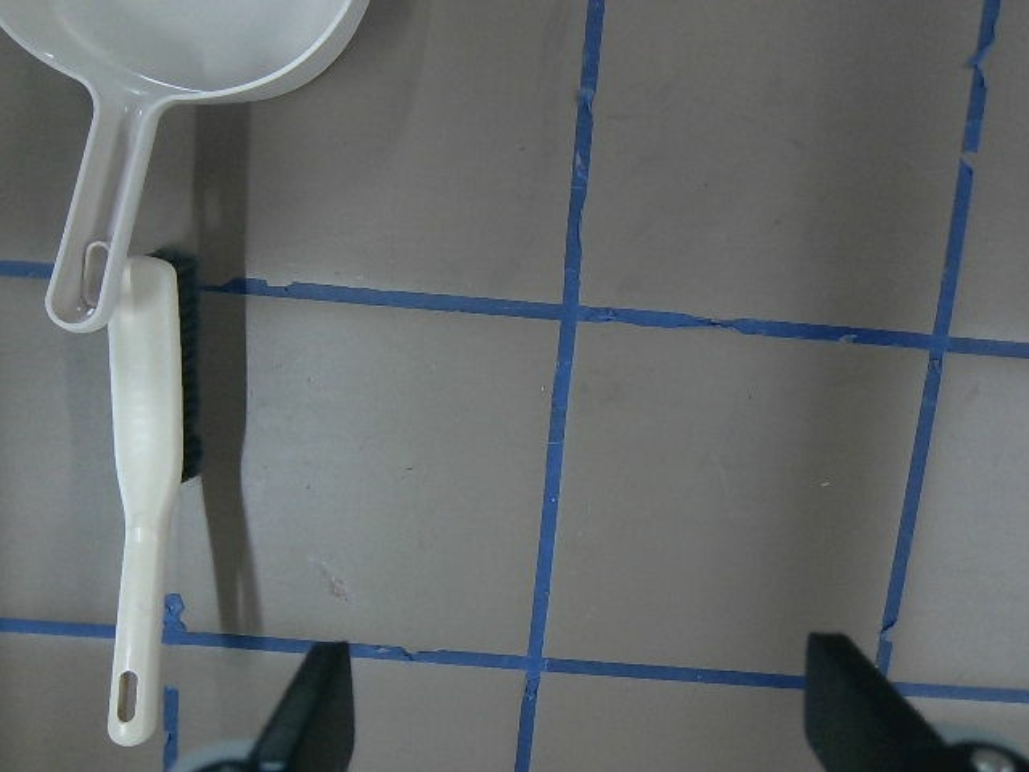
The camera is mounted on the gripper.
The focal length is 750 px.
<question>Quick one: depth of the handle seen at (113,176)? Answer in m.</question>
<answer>roughly 0.389 meters</answer>
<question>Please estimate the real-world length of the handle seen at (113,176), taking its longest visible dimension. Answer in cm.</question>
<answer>roughly 12.7 centimeters</answer>
